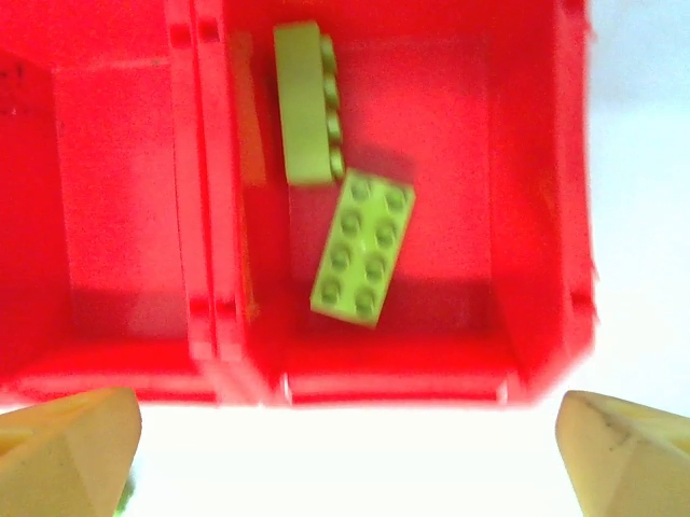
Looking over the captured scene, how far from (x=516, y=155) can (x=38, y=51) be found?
0.224m

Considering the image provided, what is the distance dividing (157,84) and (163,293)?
106 millimetres

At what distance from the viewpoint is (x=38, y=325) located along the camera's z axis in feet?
0.662

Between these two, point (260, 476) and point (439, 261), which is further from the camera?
point (260, 476)

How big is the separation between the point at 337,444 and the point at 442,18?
0.692ft

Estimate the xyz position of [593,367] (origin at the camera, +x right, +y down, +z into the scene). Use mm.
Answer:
(124, 54, 207)

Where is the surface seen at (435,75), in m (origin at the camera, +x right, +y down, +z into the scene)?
(0.043, -0.086, 0.199)

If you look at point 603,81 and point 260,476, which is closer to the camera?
point 603,81

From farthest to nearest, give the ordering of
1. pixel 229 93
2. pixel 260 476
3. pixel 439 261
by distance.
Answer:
pixel 260 476 > pixel 439 261 > pixel 229 93

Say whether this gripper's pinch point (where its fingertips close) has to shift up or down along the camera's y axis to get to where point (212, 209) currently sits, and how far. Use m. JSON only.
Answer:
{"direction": "up", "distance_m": 0.049}

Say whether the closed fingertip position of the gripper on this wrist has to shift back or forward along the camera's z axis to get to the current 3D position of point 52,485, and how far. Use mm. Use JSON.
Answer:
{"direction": "back", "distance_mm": 25}

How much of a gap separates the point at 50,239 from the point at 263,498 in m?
0.176

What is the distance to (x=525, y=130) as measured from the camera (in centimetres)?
15.5

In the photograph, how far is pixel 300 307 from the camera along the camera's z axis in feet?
0.688

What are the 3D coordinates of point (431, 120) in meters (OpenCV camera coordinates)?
(0.042, -0.066, 0.201)

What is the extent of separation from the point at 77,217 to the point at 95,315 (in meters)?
0.053

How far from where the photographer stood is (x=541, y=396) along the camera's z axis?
165 mm

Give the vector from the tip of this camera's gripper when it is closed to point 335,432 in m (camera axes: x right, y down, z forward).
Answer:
(-0.005, 0.058, 0.128)

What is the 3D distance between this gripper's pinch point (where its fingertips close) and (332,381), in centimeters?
8.0

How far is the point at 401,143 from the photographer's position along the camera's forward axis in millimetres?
203

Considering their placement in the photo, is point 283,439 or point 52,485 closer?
point 52,485

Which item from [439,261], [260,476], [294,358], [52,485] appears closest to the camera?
[52,485]

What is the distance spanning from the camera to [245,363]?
0.468 feet

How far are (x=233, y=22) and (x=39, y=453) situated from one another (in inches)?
5.19

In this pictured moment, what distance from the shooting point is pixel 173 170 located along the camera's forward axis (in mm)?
214

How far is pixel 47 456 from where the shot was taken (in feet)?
0.221

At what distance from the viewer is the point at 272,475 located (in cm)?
22.7
